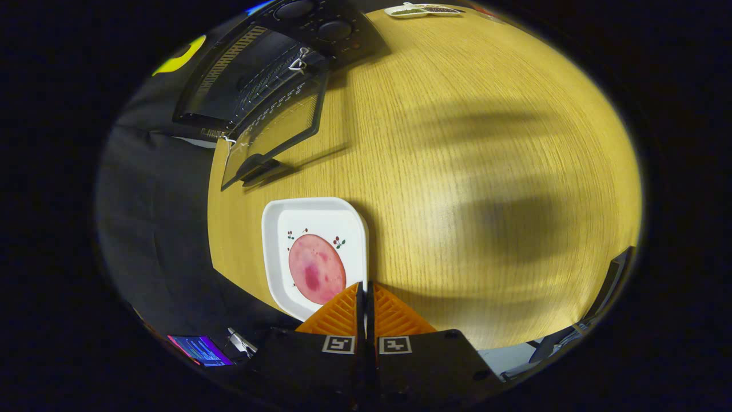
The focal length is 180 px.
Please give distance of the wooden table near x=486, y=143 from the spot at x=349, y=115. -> 13.5 cm
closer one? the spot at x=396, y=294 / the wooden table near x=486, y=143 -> the wooden table near x=486, y=143
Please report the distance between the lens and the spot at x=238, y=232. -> 28.8 cm
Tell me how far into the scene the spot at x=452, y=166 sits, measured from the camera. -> 12.4 cm
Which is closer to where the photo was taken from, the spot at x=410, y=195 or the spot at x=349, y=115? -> the spot at x=410, y=195
